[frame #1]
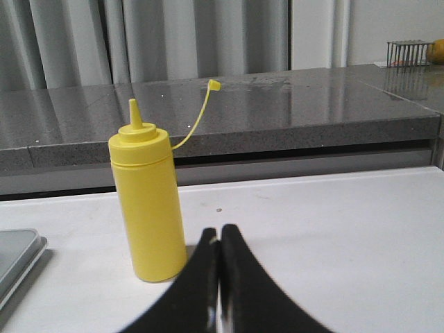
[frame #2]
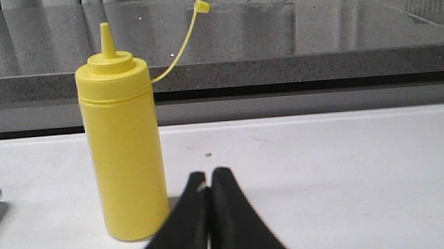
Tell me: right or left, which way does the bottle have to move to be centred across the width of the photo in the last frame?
right
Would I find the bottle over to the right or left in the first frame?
left
